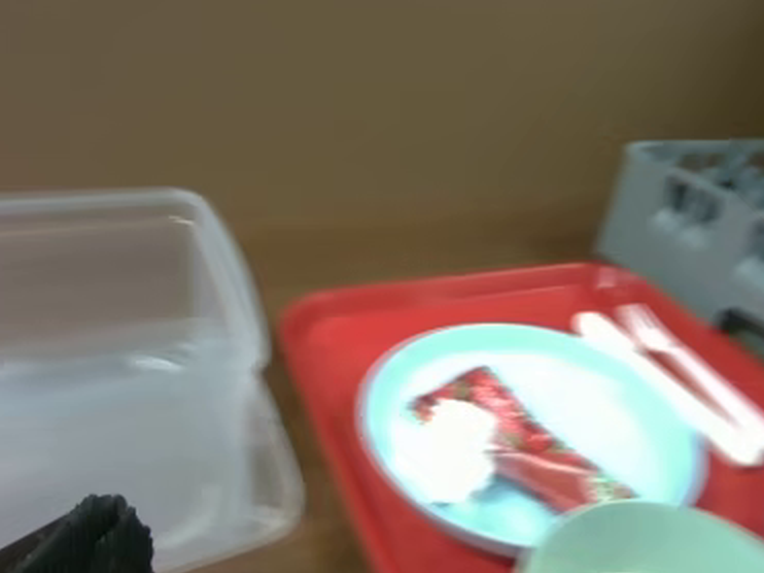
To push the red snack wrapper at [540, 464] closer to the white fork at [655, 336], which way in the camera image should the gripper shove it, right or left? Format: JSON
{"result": "right"}
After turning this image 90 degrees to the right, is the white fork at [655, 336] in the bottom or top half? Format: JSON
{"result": "bottom"}
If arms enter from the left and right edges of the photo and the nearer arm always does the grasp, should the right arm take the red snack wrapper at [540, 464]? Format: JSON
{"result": "yes"}
